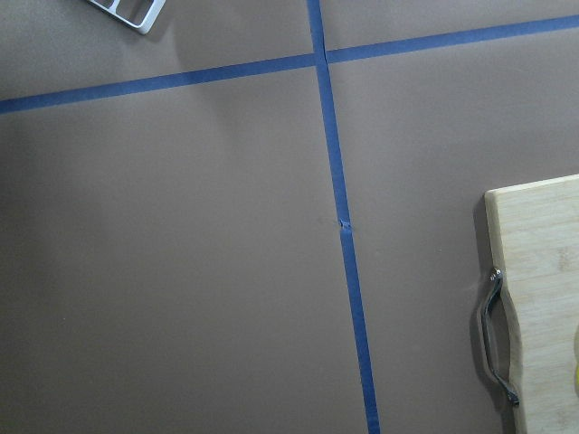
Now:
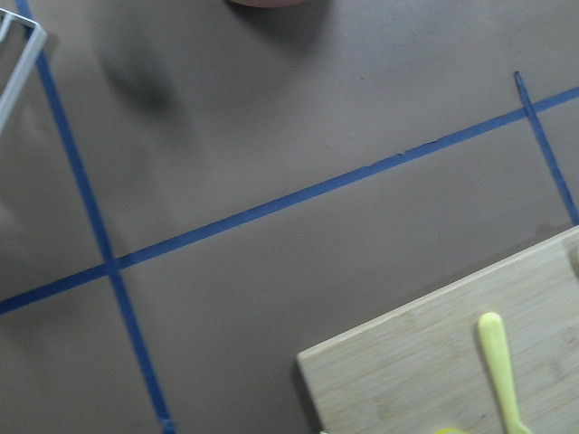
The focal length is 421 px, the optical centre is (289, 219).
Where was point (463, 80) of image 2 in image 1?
out of view
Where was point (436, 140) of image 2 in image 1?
out of view
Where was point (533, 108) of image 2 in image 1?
out of view
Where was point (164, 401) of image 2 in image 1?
[347, 204]
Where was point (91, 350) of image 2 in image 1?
[288, 138]
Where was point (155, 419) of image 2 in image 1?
[336, 218]
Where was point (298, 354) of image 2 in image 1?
[493, 190]
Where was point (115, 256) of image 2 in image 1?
[326, 48]
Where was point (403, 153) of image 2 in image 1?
out of view
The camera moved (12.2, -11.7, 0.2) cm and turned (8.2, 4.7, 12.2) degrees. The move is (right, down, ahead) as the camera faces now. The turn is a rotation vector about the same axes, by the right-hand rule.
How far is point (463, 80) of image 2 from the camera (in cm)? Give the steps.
Match in image 1: out of view, so can't triangulate
Estimated depth: about 39.6 cm
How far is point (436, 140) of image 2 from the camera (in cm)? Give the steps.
Match in image 1: out of view, so can't triangulate
Estimated depth: about 38.7 cm
